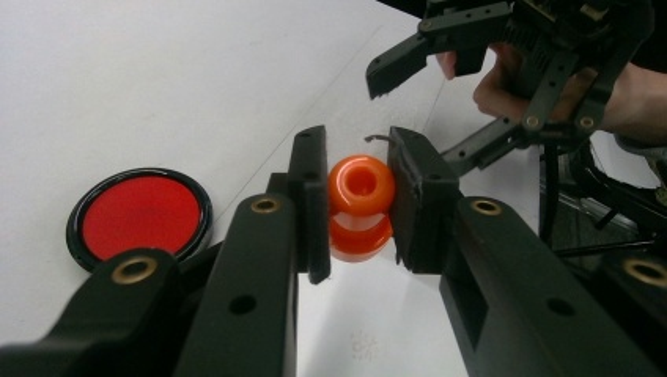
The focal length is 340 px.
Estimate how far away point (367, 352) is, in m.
0.175
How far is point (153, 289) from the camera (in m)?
0.054
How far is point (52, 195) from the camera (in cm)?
18.8
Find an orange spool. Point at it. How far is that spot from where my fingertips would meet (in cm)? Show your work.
Where the fingertips would meet: at (348, 173), depth ≈ 10.8 cm
Orange spool: at (362, 187), depth ≈ 10.6 cm
Ahead = object depth - fingertip depth = 10.6 - 10.8 = -0.2 cm
Right of the fingertips ≈ 0.4 cm
Down from the fingertips ≈ 0.4 cm
Total distance = √(ahead² + right² + down²) = √((-0.2)² + 0.4² + 0.4²) = 0.6 cm
